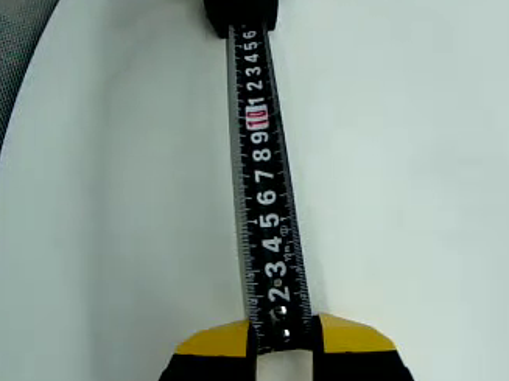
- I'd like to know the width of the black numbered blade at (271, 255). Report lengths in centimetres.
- 2.4 centimetres.
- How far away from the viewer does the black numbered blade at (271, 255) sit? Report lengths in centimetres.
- 12.5 centimetres.
